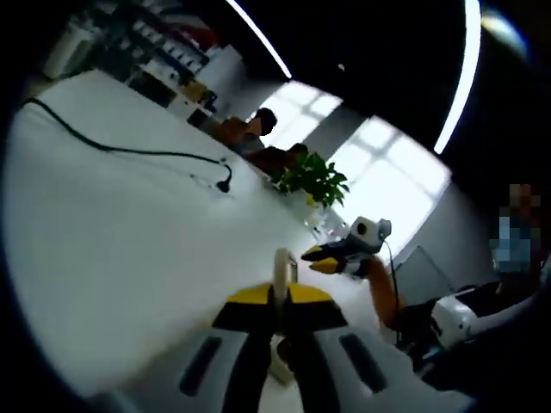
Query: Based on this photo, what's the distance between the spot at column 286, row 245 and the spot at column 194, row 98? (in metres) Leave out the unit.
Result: 2.681
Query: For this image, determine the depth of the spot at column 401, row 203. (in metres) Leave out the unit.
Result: 2.133
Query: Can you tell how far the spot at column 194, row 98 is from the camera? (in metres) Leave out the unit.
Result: 2.102
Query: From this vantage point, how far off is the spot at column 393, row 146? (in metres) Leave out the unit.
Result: 2.324
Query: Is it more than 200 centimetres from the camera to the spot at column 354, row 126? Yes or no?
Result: Yes.
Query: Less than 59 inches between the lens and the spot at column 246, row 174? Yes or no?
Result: Yes.
